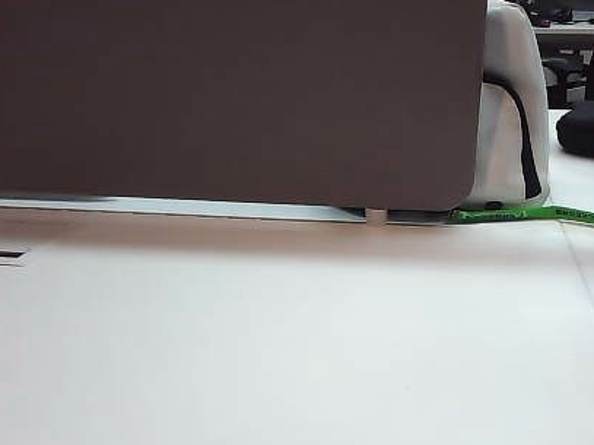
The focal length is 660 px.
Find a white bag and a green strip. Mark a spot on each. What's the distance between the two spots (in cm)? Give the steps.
White bag: pixel (513, 133), depth: about 73.0 cm
Green strip: pixel (568, 216), depth: about 73.7 cm
Difference across the image: about 11.0 cm
Depth difference = 73.7 - 73.0 = 0.7 cm
Straight-line distance = sqrt(difference across the image^2 + depth difference^2) = sqrt(11.0^2 + 0.7^2) = 11.0 cm
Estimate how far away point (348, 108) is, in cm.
65.1
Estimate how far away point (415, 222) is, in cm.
72.4
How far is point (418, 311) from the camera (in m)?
0.531
